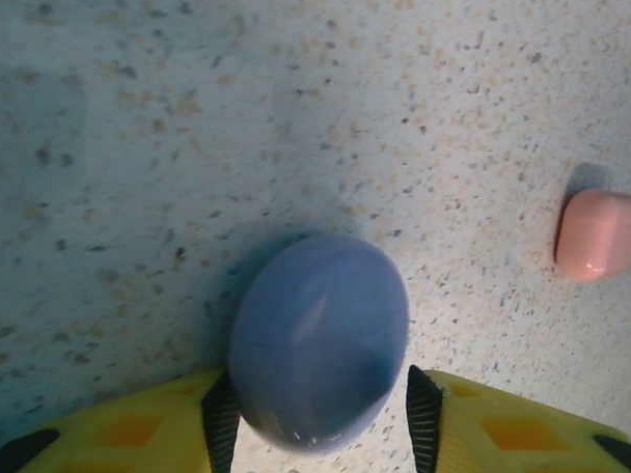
Prompt: Can you measure point (x=593, y=224) to point (x=26, y=389)? Report lengths in inches.
Response: Roughly 8.1 inches.

Prompt: Checking: how far is point (x=448, y=83) from point (x=628, y=295)? Report lengths in inches.
Response: Roughly 10.8 inches.

Prompt: distance camera point (x=26, y=389)
Report lengths in inches.
Response: Roughly 2.7 inches.

